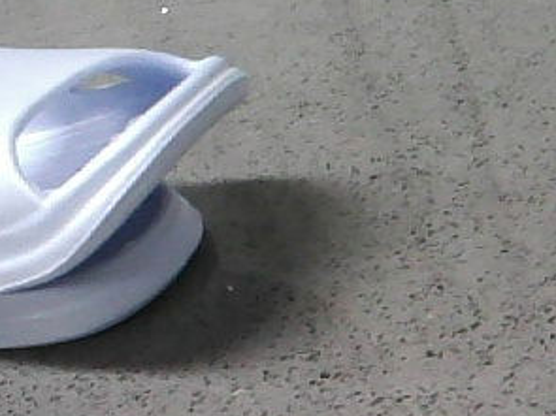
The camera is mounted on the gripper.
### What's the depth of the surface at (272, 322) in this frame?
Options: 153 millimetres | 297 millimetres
297 millimetres

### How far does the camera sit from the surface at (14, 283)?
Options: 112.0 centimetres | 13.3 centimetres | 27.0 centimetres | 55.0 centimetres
27.0 centimetres

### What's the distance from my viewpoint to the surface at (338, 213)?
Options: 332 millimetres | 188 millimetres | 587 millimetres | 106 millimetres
332 millimetres

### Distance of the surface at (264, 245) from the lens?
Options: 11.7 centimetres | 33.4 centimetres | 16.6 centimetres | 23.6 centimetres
33.4 centimetres

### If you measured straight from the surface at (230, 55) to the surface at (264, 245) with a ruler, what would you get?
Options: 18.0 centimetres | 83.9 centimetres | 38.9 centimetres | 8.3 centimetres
18.0 centimetres

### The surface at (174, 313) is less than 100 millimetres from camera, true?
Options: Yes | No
No

